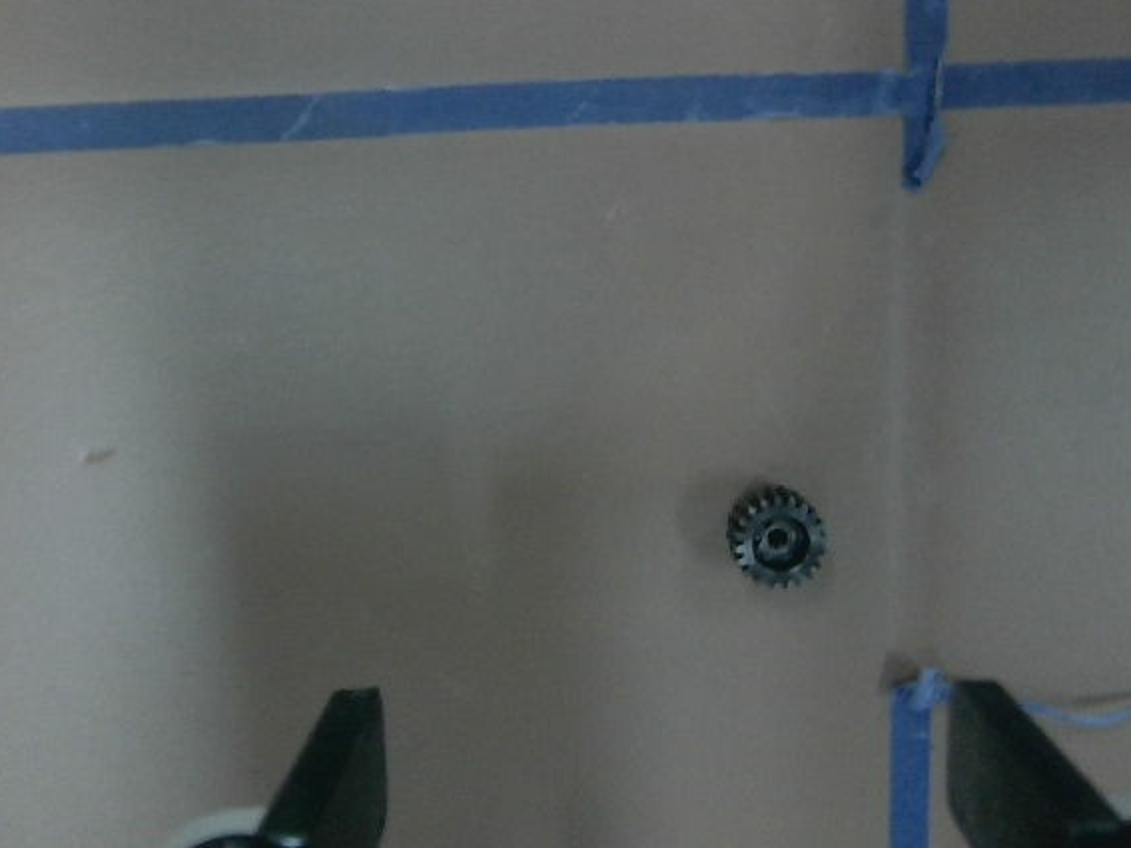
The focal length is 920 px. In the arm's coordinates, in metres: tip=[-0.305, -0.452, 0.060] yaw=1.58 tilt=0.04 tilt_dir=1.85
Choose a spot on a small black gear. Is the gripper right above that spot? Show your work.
Small black gear: at (774, 527)
Going straight down, the gripper lands at: (632, 585)
Gap right in the image ≈ 0.032 m
Gap up in the image ≈ 0.015 m
Image right, in the arm's axes = (cos(yaw), sin(yaw)) = (cos(1.58), sin(1.58)) = (-0.009, 1.000)
Image up, in the arm's axes = (-sin(yaw), cos(yaw)) = (-1.000, -0.009)
Move = gap right × image right + gap up × image up = 0.032 × (-0.009, 1.000) + 0.015 × (-1.000, -0.009) = (-0.015, 0.032) m
Goal = tip + move = (-0.305, -0.452) + (-0.015, 0.032) = (-0.320, -0.420) m
Length of the move = √((-0.015)² + 0.032²) = 0.035 m
Lined up (within 0.02 m)? 0.035 ≥ 0.02, so no
